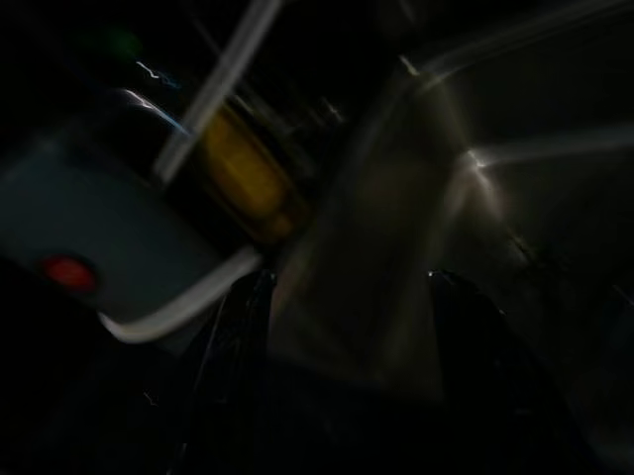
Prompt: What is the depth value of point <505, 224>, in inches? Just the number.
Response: 22.7

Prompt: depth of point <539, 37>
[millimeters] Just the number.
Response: 512

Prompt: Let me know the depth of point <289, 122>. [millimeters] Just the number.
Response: 503

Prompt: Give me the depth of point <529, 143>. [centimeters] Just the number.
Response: 61.2

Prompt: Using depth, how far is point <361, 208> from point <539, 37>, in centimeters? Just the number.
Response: 31.7

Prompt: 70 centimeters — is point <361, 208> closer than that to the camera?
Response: Yep

